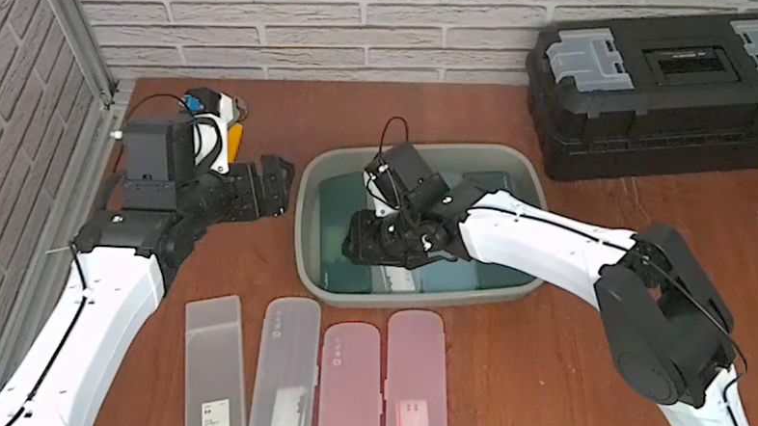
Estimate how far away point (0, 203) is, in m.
0.96
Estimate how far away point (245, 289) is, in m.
0.98
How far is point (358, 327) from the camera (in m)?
0.95
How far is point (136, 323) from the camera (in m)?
0.55
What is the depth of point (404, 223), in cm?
82.4
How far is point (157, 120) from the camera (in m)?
0.66
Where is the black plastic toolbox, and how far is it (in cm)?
(686, 98), 99.1 cm
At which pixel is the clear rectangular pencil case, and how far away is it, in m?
(214, 401), 0.860 m
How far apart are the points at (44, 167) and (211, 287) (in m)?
0.34
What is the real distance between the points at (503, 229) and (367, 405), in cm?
33.3
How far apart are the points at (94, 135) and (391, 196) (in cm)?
69.7
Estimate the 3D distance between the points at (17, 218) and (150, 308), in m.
0.56
